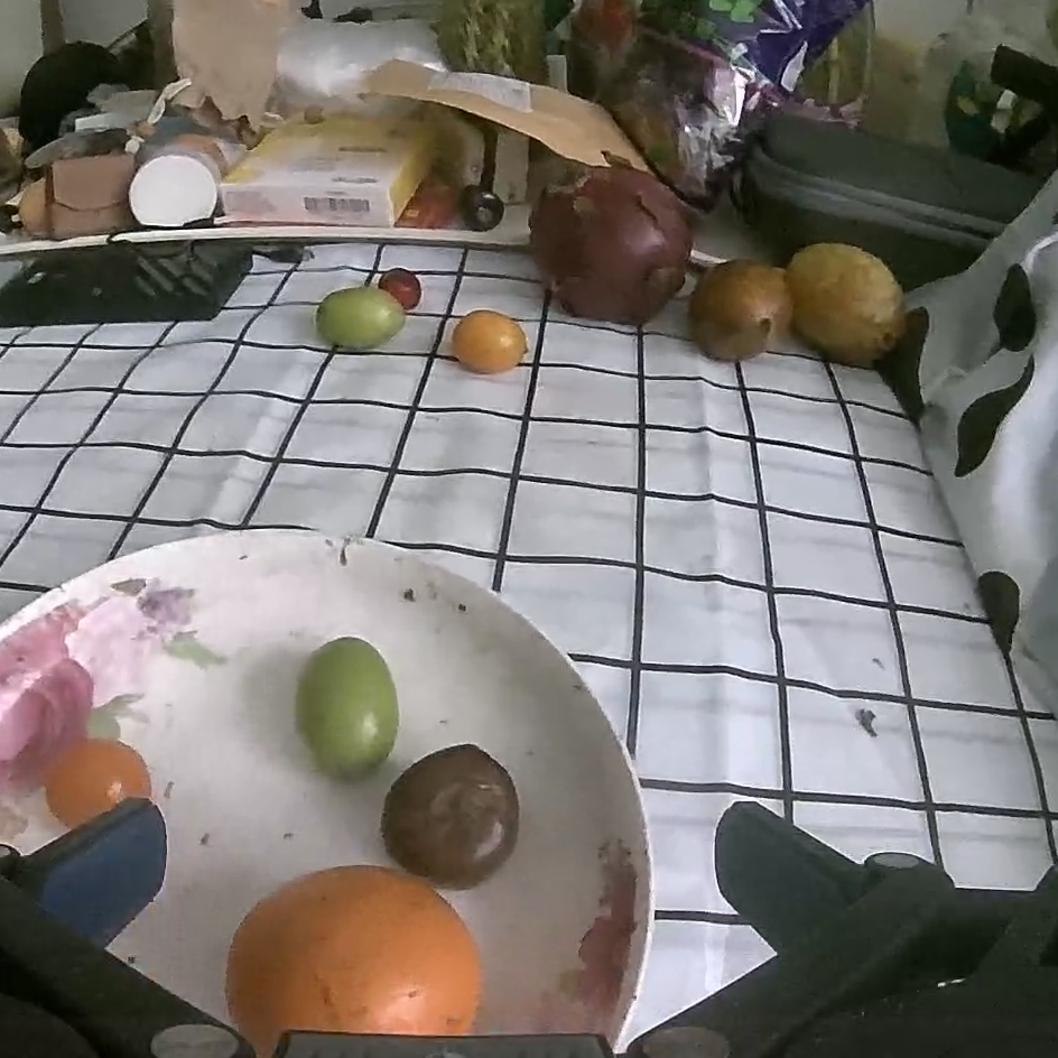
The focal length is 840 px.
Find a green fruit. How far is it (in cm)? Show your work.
Pixel: (346, 705)
Opposite edges: (342, 638), (352, 779)
Size in pixels = sqrt((352 - 342)**2 + (779 - 638)**2) = 141 px
Physical size ~ 3.8 cm
Depth = focal length * physical size / size in pixels = 840 * 3.8 / 141 = 22.6 cm
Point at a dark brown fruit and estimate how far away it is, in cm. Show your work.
Pixel: (449, 817)
Opposite edges: (405, 770), (500, 865)
Size in pixels = sqrt((500 - 405)**2 + (865 - 770)**2) = 134 px
Physical size ~ 3.2 cm
Depth = focal length * physical size / size in pixels = 840 * 3.2 / 134 = 20.1 cm
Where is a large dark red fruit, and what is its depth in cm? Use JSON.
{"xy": [612, 246], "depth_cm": 34.1}
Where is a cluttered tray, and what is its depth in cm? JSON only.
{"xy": [229, 234], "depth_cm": 42.7}
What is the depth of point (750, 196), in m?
0.392
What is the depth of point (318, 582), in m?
0.245
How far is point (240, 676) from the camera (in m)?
0.243
